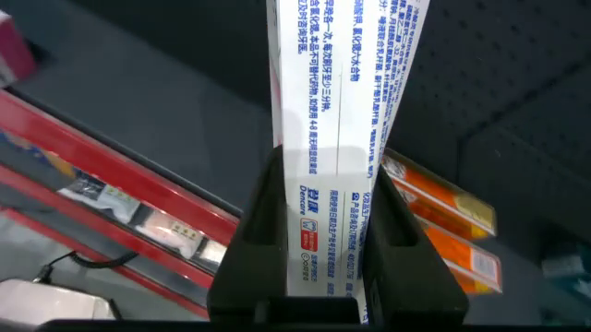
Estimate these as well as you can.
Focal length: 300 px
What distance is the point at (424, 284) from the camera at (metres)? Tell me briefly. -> Somewhere near 0.070 m.
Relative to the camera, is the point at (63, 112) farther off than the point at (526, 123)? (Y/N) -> N
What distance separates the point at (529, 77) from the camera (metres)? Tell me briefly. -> Around 0.382 m.
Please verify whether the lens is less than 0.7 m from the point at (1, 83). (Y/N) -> Y
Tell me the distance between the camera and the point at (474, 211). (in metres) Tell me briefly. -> It's roughly 0.279 m from the lens.
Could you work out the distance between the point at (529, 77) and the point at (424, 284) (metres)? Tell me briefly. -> It comes to 0.435 m.
